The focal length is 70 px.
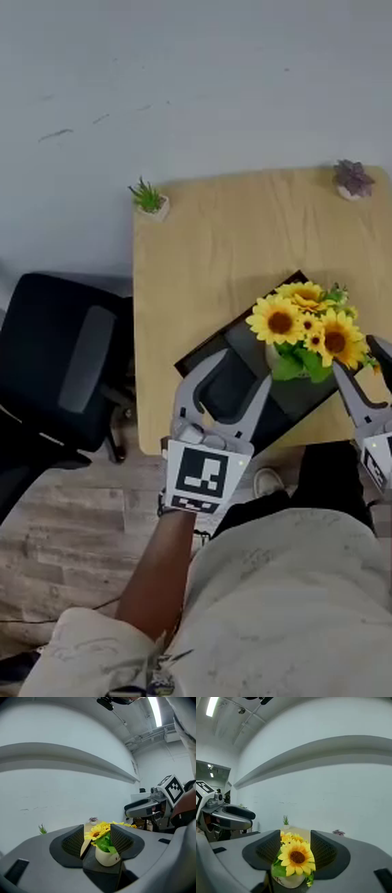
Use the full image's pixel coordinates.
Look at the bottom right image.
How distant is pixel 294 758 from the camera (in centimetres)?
68.3

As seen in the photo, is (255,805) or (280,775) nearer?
(280,775)

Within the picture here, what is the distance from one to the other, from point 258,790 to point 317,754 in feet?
3.283

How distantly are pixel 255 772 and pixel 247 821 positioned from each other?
1.143 meters

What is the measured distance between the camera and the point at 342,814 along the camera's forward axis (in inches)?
16.66

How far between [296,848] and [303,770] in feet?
2.064

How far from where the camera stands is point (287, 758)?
689 mm

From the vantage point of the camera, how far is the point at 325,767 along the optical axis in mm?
522

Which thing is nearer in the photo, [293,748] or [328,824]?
[328,824]

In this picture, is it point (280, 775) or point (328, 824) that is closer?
point (328, 824)

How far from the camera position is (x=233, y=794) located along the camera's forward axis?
6.477ft

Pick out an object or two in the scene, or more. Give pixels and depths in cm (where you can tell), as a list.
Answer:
- pot (286,880)
- big sunflower (297,857): 11.2 cm

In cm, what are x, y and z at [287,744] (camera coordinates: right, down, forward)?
(-6.5, -50.7, 58.4)

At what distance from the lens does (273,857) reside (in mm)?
73

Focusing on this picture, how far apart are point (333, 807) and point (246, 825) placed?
539mm

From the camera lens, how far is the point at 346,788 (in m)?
0.423

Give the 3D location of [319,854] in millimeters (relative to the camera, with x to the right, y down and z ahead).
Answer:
(38, 88, 74)

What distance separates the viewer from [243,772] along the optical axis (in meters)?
1.299
